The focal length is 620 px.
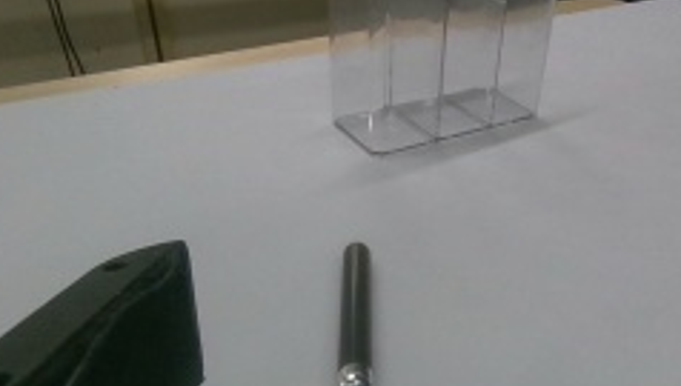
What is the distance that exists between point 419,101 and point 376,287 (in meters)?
0.133

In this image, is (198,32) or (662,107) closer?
(662,107)

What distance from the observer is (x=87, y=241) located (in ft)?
0.973

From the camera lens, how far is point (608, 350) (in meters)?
0.224

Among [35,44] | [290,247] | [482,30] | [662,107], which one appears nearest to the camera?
[290,247]

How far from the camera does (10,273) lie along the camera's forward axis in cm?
27.9

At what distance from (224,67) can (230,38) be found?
1138 millimetres

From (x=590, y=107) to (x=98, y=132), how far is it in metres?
0.318

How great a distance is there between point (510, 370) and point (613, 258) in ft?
0.296

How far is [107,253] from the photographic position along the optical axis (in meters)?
0.289

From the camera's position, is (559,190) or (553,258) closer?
(553,258)

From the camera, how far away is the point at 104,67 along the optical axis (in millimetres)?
1508

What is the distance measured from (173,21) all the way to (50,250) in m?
1.353

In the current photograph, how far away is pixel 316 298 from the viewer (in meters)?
0.257

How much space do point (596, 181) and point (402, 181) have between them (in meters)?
0.109

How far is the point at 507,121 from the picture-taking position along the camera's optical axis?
395mm

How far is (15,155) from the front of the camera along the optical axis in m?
0.369

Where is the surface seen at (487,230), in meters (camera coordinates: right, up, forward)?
(0.072, -0.018, 0.296)

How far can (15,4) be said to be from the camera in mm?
1364

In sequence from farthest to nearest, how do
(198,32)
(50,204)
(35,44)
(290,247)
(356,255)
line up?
(198,32), (35,44), (50,204), (290,247), (356,255)

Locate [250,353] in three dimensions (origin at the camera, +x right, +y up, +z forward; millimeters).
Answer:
(-32, -59, 233)

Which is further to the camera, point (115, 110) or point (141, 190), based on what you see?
point (115, 110)

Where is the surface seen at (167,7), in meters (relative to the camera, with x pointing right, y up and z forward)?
(-0.393, 0.429, 1.529)
